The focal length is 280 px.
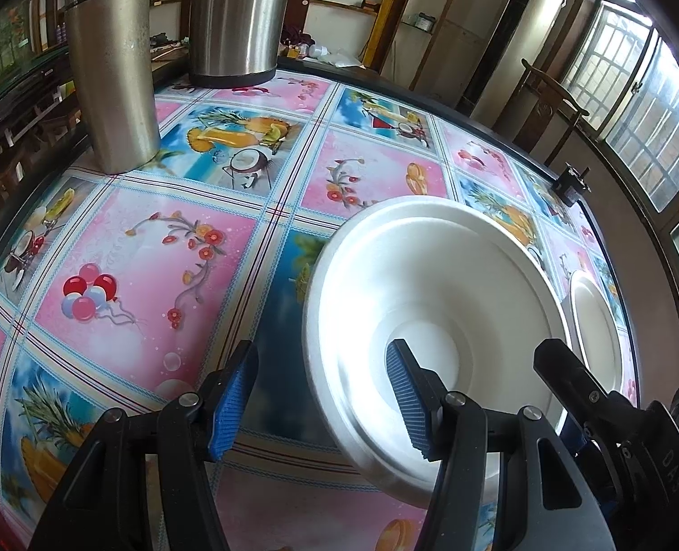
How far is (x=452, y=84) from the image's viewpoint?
1561 millimetres

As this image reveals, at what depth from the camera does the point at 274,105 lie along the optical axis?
0.847ft

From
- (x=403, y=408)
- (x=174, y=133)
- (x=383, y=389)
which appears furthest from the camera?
(x=174, y=133)

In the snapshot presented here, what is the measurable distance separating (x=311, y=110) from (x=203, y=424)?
307mm

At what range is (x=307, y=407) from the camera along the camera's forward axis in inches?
4.86

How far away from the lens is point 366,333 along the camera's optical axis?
14.6cm

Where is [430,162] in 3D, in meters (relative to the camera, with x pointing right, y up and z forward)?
(0.099, 0.120, 0.268)

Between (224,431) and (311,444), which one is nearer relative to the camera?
(224,431)

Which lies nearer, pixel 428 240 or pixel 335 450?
pixel 335 450

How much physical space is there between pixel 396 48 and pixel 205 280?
7.059 ft

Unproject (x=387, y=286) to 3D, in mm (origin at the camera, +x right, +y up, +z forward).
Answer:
(26, -6, 150)

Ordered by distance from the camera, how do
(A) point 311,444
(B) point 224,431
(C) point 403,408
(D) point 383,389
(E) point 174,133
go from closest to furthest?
(B) point 224,431, (C) point 403,408, (A) point 311,444, (D) point 383,389, (E) point 174,133

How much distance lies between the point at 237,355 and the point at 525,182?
1.459 ft

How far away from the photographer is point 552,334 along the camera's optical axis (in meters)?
0.123

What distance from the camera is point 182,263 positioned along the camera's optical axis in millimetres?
143

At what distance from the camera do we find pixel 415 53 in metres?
1.441

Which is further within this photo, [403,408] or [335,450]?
[335,450]

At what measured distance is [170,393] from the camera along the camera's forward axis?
0.107 metres

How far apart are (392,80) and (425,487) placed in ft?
7.387

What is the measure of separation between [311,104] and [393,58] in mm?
1909

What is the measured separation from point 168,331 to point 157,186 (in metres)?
0.115

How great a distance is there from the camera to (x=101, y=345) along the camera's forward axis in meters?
0.104

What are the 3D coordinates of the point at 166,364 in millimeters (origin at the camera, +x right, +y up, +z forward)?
(-85, -45, 114)
